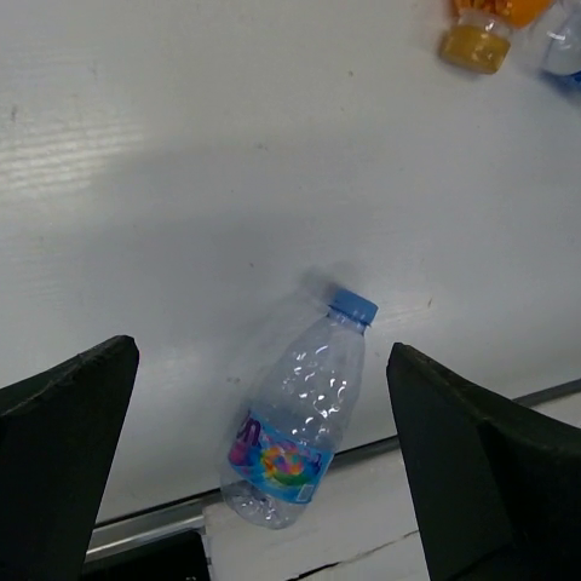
[request] Splitting the photo down the middle, which half would be wrong to throw away if the orange bottle near (477, 42) is needed, right or left?
[reply] right
[request] If the orange bottle near (477, 42) slid a bit leftward in the camera's view, would the room between it and the gripper become larger or smaller?
[reply] smaller
